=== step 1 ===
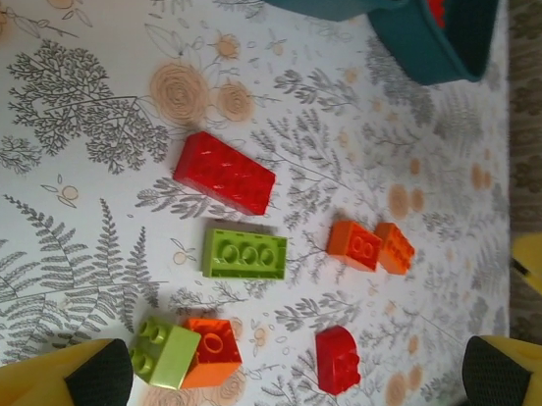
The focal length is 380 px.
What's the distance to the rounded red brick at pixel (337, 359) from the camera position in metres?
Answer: 0.309
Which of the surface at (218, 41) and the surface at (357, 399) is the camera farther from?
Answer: surface at (357, 399)
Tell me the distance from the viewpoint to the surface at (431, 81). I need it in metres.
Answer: 0.419
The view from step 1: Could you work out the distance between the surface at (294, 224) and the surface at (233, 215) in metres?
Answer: 0.059
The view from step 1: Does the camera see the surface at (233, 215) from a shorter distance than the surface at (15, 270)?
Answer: No.
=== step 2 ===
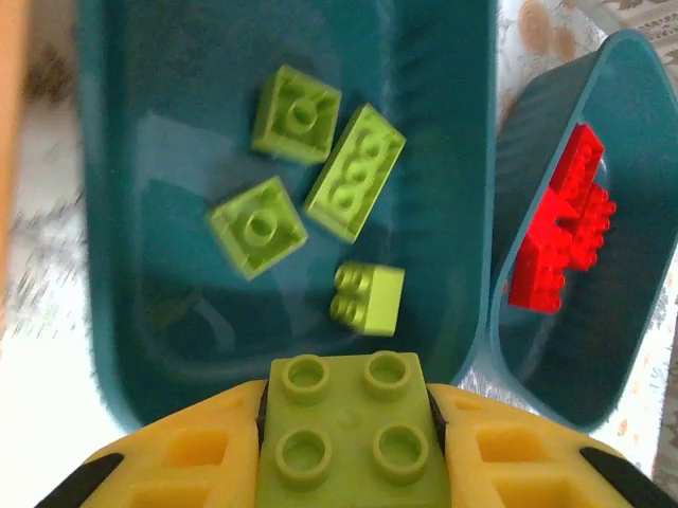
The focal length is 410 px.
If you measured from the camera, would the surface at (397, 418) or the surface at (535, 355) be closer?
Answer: surface at (397, 418)
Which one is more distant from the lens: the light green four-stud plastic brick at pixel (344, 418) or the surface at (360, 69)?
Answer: surface at (360, 69)
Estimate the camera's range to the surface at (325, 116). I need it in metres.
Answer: 0.193
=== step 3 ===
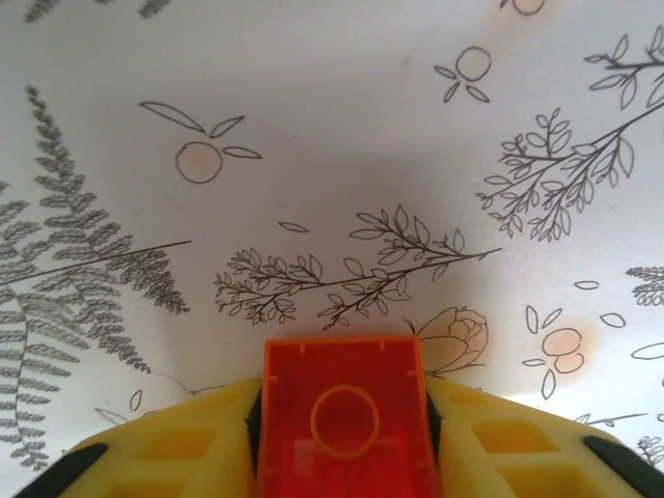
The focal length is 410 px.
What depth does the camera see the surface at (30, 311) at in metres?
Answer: 0.087
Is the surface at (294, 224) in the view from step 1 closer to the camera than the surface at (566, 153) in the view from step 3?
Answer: No.
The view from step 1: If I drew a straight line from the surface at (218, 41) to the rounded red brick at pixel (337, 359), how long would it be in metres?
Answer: 0.260
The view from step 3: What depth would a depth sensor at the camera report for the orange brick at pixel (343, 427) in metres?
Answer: 0.079
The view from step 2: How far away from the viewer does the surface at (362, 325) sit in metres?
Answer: 0.204
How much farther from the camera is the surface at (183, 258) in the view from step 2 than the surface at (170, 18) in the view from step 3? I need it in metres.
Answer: 0.117
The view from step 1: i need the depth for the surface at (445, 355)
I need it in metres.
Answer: 0.466
